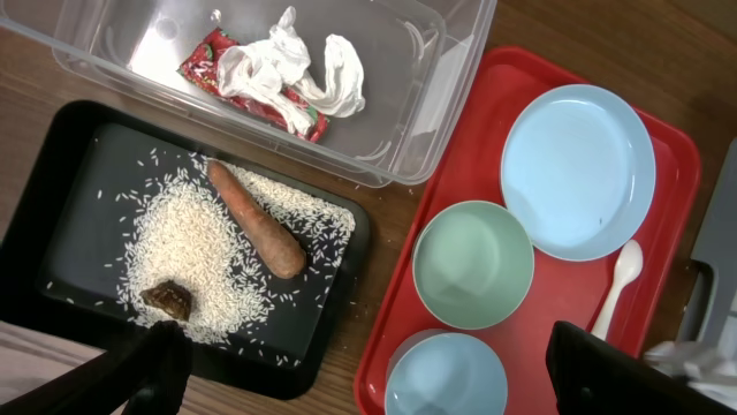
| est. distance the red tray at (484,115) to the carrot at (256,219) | 250 millimetres |
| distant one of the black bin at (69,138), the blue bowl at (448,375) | the blue bowl |
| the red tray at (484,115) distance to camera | 388 millimetres |
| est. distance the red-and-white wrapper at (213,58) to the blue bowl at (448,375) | 380 millimetres |
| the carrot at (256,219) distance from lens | 328 millimetres |
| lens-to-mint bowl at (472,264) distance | 388 millimetres |
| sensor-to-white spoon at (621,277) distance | 414 millimetres |
